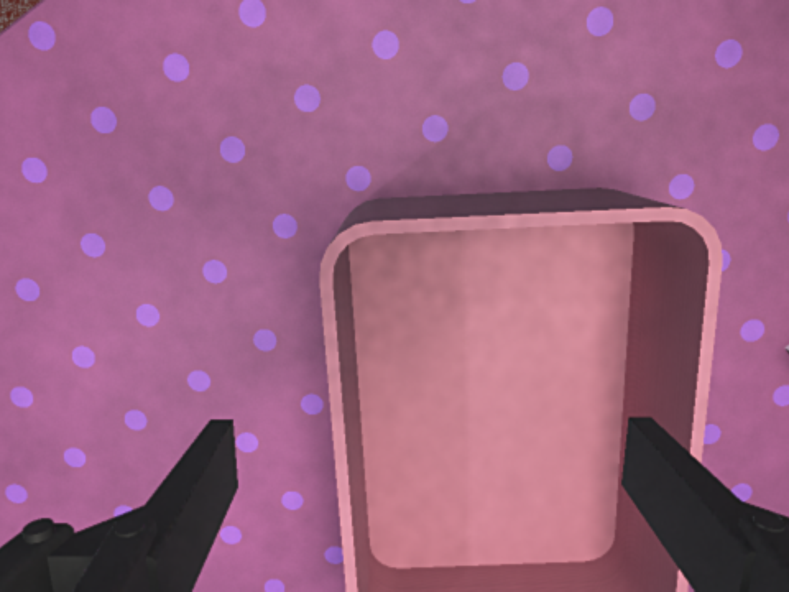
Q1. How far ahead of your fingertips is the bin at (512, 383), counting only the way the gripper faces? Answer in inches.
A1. That'd be 6.7 in.

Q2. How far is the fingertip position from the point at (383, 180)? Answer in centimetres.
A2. 18.2 cm away.

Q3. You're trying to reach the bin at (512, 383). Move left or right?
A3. Right, I think.

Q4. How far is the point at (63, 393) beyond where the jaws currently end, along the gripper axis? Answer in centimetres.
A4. Estimated 17.9 cm.

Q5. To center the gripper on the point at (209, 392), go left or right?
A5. Confirmed: left.

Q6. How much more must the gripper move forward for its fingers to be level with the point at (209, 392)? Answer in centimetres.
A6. Roughly 17.7 cm.

